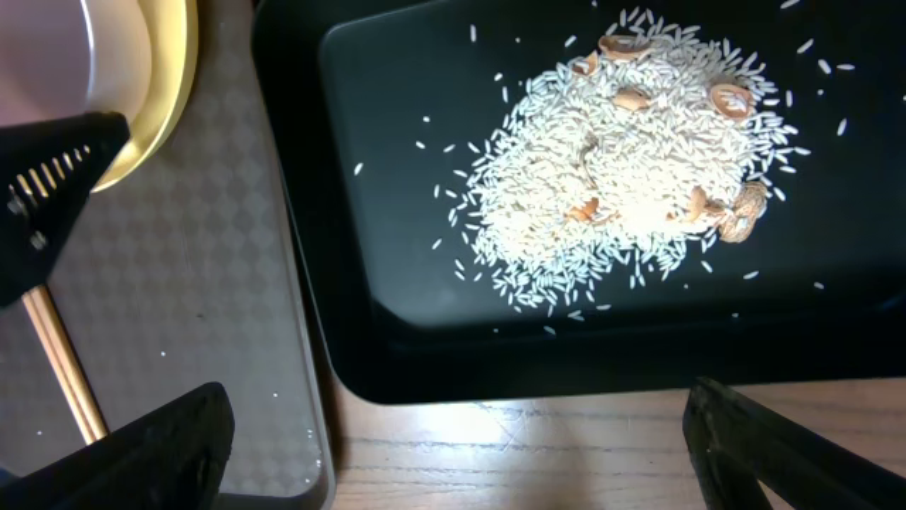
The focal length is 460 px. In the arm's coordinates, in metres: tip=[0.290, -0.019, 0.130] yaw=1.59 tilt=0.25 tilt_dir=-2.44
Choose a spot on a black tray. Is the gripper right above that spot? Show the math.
Black tray: pixel (370, 65)
Spot straight below the gripper: (495, 258)
Error right in the picture ≈ -0.060 m
Error up in the picture ≈ 0.091 m
Picture right, in the arm's axes = (cos(yaw), sin(yaw)) = (cos(1.59), sin(1.59)) = (-0.019, 1.000)
Picture up, in the arm's axes = (-sin(yaw), cos(yaw)) = (-1.000, -0.019)
Move = error right * picture right + error up * picture up = -0.060 * (-0.019, 1.000) + 0.091 * (-1.000, -0.019) = (-0.090, -0.062) m
Target = tip + move = (0.290, -0.019) + (-0.090, -0.062) = (0.200, -0.081) m
Distance to move = sqrt((-0.090)^2 + (-0.062)^2) = 0.109 m
Lined up (within 0.02 m)? 0.109 >= 0.02, so no
